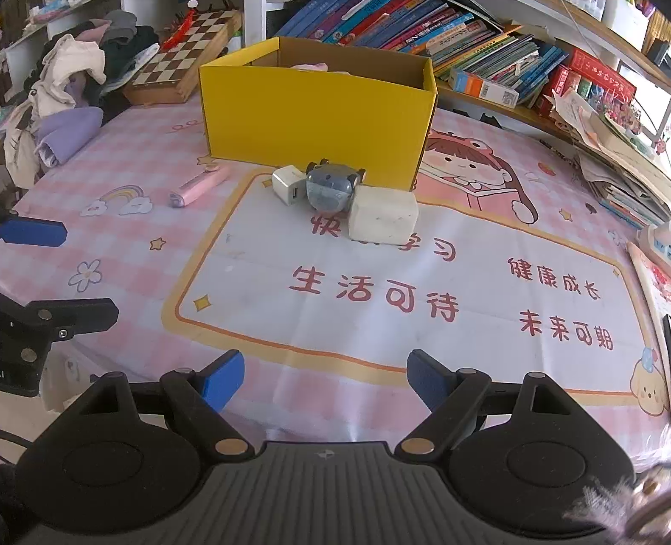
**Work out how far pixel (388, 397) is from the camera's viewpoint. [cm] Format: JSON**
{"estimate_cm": 19.1}

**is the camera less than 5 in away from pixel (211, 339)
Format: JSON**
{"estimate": false}

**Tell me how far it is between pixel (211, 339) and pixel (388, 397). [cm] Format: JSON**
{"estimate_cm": 12.5}

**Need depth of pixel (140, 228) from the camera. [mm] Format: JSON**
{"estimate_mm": 264}

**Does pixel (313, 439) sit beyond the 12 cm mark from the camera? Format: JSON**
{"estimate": true}

